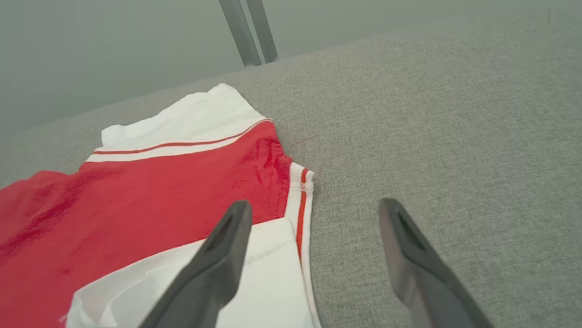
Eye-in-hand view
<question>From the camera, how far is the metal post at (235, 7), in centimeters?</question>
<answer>64.7</answer>
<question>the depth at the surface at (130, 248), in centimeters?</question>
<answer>20.4</answer>
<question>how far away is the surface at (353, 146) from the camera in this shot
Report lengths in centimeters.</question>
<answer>23.4</answer>
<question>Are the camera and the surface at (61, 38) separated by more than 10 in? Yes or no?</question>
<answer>yes</answer>
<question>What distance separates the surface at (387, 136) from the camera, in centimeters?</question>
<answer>23.4</answer>
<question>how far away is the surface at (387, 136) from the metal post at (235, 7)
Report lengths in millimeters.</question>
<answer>533</answer>
